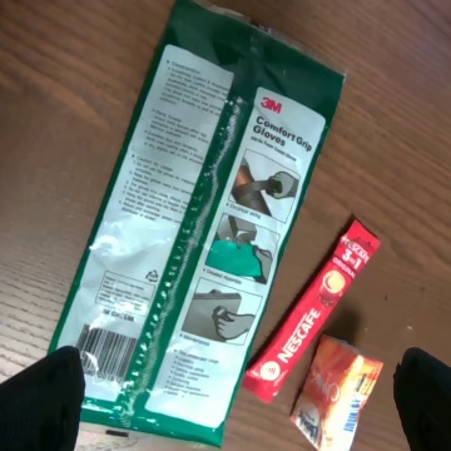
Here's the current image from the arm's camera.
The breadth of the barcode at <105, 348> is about 3.5 cm.
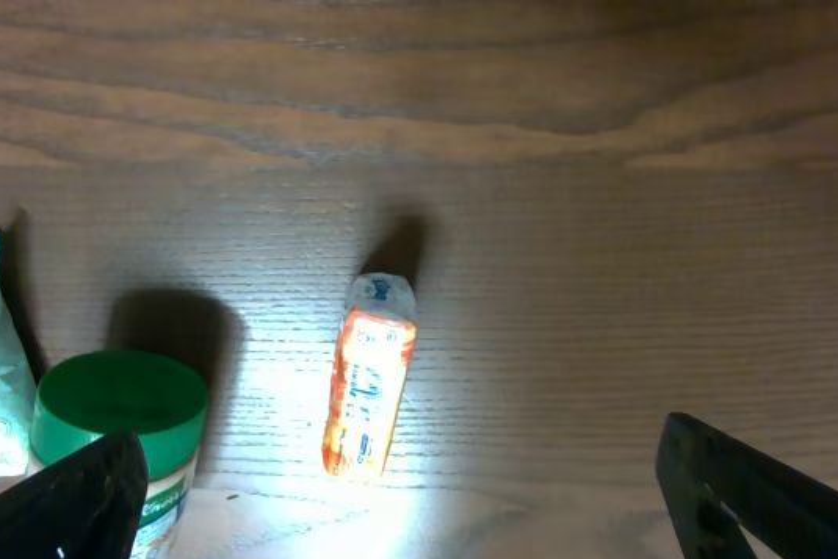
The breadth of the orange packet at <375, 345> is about 2.7 cm.
